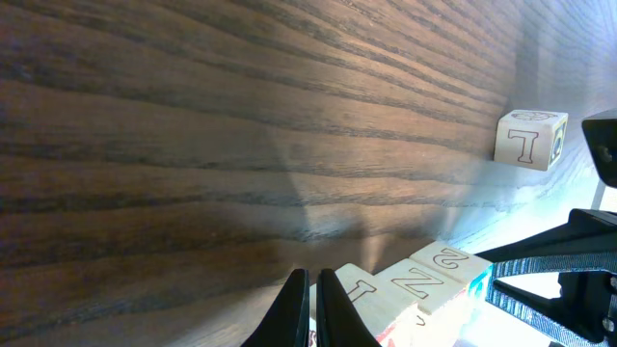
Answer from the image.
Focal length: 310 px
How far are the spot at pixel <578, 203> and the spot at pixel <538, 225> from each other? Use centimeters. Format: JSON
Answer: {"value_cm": 28.9}
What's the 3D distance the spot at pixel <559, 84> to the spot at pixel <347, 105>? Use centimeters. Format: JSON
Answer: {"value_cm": 28.7}
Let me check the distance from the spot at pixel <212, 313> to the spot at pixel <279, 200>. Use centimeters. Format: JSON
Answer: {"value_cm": 3.6}
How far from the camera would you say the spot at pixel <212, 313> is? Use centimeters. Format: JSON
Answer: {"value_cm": 8.6}
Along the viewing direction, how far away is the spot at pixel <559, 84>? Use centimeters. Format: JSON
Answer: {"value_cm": 28.3}
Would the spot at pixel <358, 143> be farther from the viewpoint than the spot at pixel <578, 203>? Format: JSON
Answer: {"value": false}
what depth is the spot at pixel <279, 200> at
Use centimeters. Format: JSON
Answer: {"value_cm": 9.3}
